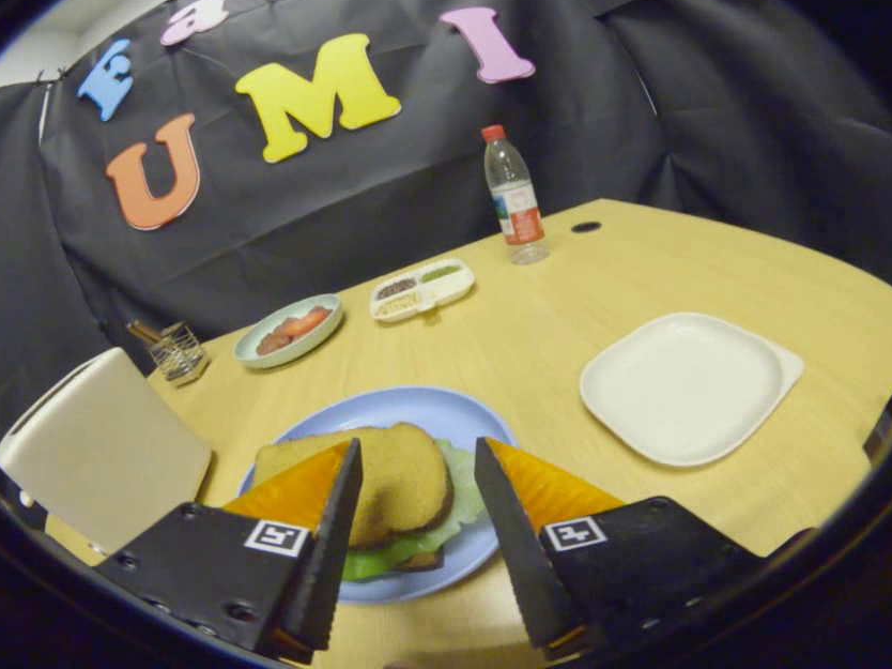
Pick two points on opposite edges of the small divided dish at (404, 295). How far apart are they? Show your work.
Actual span: about 16.7 cm
Edges: (369, 308), (471, 271)
Apparent span = sqrt((471 - 369)^2 + (308 - 271)^2) = 109 px
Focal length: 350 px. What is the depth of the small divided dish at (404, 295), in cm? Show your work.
Depth = focal length * actual span / apparent span = 350 * 16.7 / 109 = 53.6 cm
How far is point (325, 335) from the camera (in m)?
0.482
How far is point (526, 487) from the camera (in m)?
0.094
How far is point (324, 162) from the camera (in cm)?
74.2
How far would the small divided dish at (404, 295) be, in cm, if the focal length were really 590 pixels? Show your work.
Depth = focal length * actual span / apparent span = 590 * 16.7 / 109 = 90.4 cm
